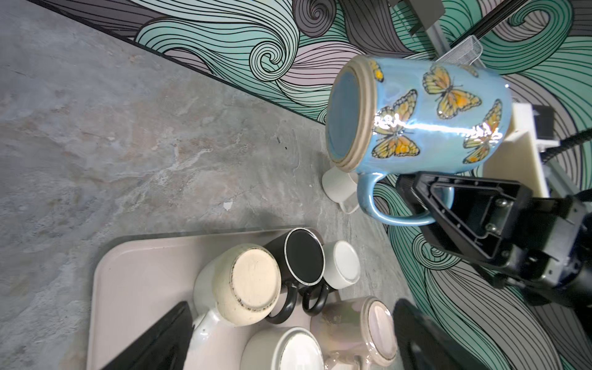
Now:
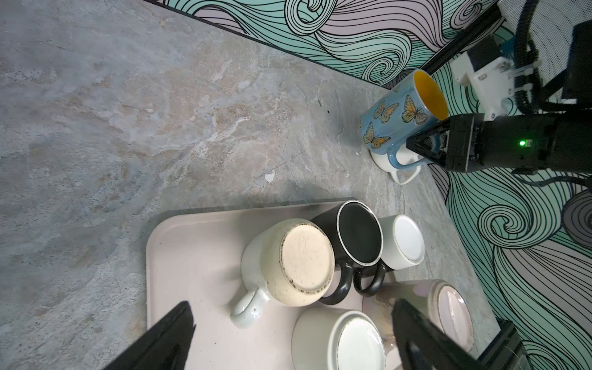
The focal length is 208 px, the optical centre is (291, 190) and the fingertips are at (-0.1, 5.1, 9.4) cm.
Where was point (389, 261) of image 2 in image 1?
[330, 281]
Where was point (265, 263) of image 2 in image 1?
[216, 285]
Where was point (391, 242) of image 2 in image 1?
[332, 264]
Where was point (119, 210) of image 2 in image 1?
[67, 236]
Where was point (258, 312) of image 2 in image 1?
[207, 332]
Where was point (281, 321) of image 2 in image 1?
[231, 344]
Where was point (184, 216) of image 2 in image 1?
[138, 242]
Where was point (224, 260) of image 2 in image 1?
[176, 285]
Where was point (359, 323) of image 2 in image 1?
[301, 339]
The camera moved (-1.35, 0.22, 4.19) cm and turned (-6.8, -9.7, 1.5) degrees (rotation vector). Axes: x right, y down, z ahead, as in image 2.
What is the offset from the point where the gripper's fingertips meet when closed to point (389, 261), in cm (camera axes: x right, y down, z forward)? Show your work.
Same point in image 1: (330, 281)
Lens distortion: small
With the camera's turn undone = (330, 281) rotated by (6.8, 9.7, -1.5) degrees = (368, 255)
Disparity in x = 368 - 389 = -21 px
Pixels from centre = 368 - 291 = 77 px
Depth = (focal length · move right - pixels from centre · move ahead) / disparity = (208 · (-1.35) - 77 · 4.19) / (-21) = (-280.8 - 322.63) / (-21) = -603.43 / (-21) = 28.7 cm
Right of the camera ≈ 13.5 cm
Down from the camera ≈ 9.2 cm
From the fingertips = (right, down, depth) - fingertips = (13.5, 9.2, 28.7) - (-0.1, 5.1, 9.4) = (13.6, 4.1, 19.3) cm
If I closed now, would that point be between the fingertips? no
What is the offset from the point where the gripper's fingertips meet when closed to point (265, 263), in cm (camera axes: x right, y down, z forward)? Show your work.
Same point in image 1: (216, 285)
Lens distortion: small
With the camera's turn undone = (216, 285) rotated by (6.8, 9.7, -1.5) degrees = (258, 255)
Disparity in y = 255 - 263 = -8 px, too small to triangulate
Estimated depth ≈ 21.0 cm
Right of the camera ≈ -2.7 cm
Down from the camera ≈ 6.9 cm
From the fingertips = (right, down, depth) - fingertips = (-2.7, 6.9, 21.0) - (-0.1, 5.1, 9.4) = (-2.6, 1.8, 11.6) cm
If I closed now, would that point be between the fingertips? no
